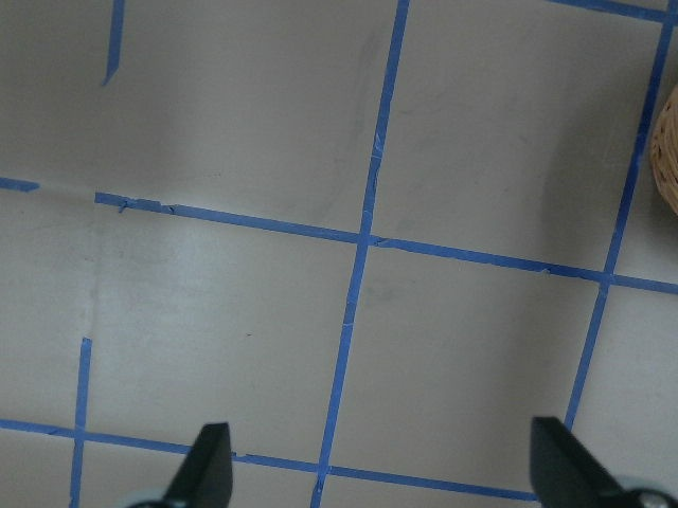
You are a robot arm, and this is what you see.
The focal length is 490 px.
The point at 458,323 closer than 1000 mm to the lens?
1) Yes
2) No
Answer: 1
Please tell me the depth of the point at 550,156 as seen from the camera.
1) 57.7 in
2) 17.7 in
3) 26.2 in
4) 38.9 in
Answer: 2
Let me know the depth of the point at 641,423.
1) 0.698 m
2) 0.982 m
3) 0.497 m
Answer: 3
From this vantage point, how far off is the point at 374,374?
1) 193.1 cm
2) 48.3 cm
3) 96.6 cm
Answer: 2
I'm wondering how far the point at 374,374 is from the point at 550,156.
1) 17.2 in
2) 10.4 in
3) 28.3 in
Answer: 2
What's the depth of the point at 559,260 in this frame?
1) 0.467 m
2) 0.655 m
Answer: 1
